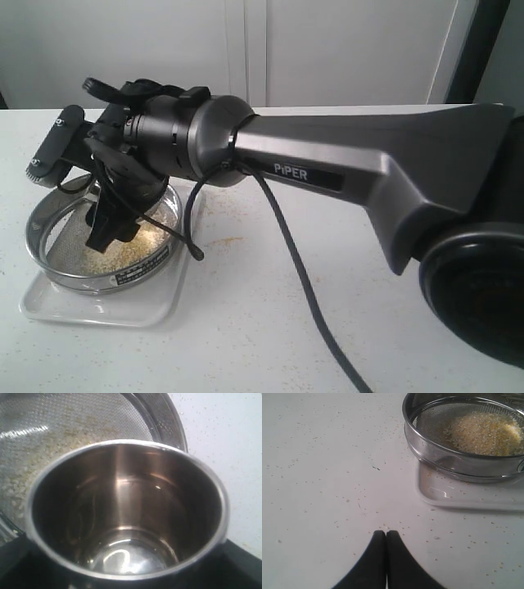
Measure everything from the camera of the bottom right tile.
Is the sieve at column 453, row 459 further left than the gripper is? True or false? False.
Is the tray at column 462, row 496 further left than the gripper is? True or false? False.
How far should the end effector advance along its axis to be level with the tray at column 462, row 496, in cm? ~15.2 centimetres.
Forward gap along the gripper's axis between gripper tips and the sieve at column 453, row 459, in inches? ~5.8 inches.
